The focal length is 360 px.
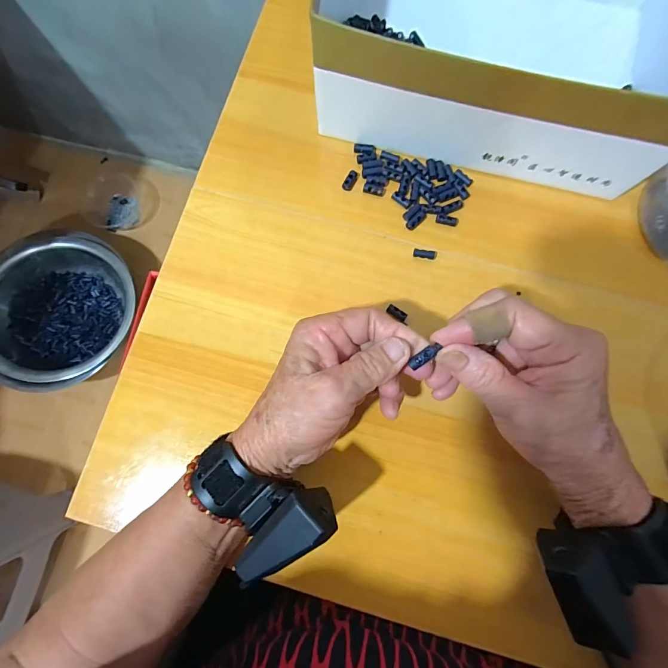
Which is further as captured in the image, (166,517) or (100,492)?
(100,492)

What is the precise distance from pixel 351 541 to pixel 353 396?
0.15 meters

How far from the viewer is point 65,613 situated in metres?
0.22

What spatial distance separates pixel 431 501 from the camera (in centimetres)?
28.9

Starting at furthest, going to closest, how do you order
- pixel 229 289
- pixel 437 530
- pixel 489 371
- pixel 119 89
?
pixel 119 89, pixel 229 289, pixel 437 530, pixel 489 371

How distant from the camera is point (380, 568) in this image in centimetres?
28.2

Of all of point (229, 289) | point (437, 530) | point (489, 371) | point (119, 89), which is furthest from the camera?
point (119, 89)

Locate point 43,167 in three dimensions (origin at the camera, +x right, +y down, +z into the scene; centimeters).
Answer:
(-75.6, -43.4, 94.4)

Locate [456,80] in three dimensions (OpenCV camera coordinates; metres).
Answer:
(0.087, -0.180, 0.257)

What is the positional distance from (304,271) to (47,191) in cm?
98.6

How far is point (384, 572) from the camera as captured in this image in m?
0.28

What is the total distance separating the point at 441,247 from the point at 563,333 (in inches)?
5.98

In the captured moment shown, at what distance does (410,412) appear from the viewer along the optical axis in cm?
30.1

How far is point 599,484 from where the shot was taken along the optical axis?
0.683ft

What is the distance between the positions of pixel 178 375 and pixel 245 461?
123 mm

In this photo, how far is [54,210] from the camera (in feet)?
3.05

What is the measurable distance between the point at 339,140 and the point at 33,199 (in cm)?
97.3

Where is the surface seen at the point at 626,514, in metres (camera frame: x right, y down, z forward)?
(0.168, 0.104, 0.208)

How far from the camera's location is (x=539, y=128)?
0.916 ft

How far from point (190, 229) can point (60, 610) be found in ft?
0.95

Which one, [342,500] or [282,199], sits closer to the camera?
[342,500]

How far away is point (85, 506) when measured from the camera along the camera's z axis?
0.967ft
